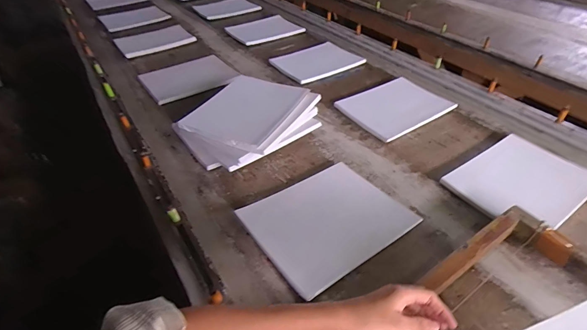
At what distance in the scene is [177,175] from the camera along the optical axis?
2.592 ft

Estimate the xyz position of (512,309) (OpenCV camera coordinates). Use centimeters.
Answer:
(34.3, 22.7, 49.8)

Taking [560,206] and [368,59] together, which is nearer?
[560,206]

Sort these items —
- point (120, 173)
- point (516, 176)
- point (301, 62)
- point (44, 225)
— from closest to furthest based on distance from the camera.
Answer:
point (516, 176) < point (301, 62) < point (44, 225) < point (120, 173)

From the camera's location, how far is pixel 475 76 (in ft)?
4.326

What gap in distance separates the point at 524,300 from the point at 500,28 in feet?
4.600

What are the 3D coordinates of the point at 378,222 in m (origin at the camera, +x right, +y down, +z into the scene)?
(0.164, 0.110, 0.627)

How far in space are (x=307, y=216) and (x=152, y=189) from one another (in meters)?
0.332

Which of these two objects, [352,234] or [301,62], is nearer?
[352,234]

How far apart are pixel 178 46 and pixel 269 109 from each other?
0.712 metres

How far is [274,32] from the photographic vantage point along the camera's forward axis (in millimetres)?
1411

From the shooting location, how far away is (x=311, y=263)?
57.0 centimetres

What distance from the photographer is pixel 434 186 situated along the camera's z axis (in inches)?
27.82

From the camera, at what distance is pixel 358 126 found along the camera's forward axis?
89.7 centimetres

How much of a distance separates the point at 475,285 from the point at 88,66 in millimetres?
1283

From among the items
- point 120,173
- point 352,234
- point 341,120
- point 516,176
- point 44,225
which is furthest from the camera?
point 120,173

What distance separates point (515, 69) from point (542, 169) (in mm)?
691

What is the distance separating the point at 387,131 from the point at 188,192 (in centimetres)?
53.6

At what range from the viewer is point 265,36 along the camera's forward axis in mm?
1397

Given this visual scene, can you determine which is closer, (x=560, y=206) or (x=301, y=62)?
(x=560, y=206)

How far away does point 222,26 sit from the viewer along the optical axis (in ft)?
4.956

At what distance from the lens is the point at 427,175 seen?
0.734 metres

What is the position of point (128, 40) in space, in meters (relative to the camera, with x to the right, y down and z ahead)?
(-0.676, -0.510, 1.419)
